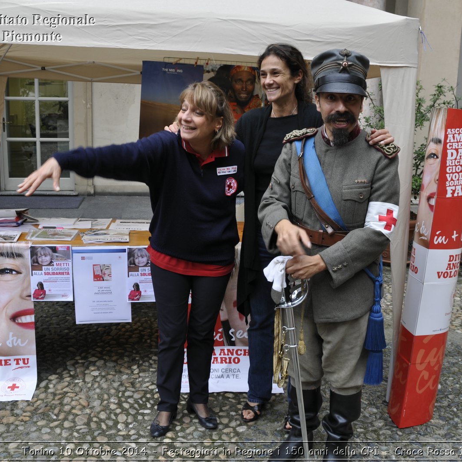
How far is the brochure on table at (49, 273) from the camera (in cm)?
326.6
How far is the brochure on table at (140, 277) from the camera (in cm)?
336.7
